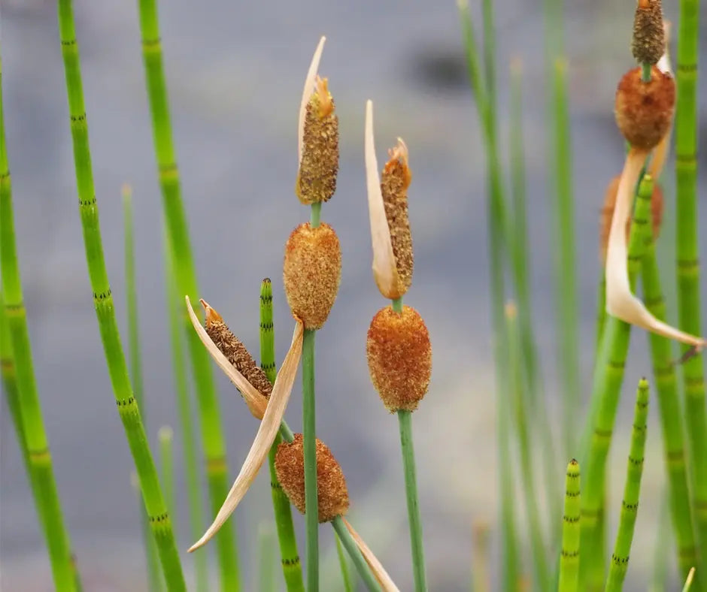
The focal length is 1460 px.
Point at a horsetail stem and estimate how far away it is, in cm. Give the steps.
Pixel: (606, 411)
Edges: (582, 588), (642, 182)
Apparent size = sqrt((642 - 582)^2 + (588 - 182)^2) = 410 px
Actual size: about 13.3 cm
Distance from the camera = focal length * actual size / apparent size = 1460 * 13.3 / 410 = 47.4 cm
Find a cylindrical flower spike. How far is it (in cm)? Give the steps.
Pixel: (312, 273)
Edges: (308, 222), (310, 328)
Apparent size = sqrt((310 - 308)^2 + (328 - 222)^2) = 106 px
Actual size: about 2.9 cm
Distance from the camera = focal length * actual size / apparent size = 1460 * 2.9 / 106 = 39.9 cm
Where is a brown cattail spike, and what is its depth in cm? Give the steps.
Pixel: (399, 209)
Edges: (399, 137), (403, 292)
Apparent size = sqrt((403 - 399)^2 + (292 - 137)^2) = 155 px
Actual size: about 4.3 cm
Distance from the camera = focal length * actual size / apparent size = 1460 * 4.3 / 155 = 40.5 cm
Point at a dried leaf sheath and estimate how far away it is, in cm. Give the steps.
Pixel: (261, 436)
Edges: (193, 549), (301, 326)
Apparent size = sqrt((301 - 193)^2 + (549 - 326)^2) = 248 px
Actual size: about 7.0 cm
Distance from the camera = focal length * actual size / apparent size = 1460 * 7.0 / 248 = 41.2 cm
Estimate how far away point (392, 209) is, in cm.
40.3
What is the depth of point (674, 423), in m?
0.554
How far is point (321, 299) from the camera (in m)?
0.403
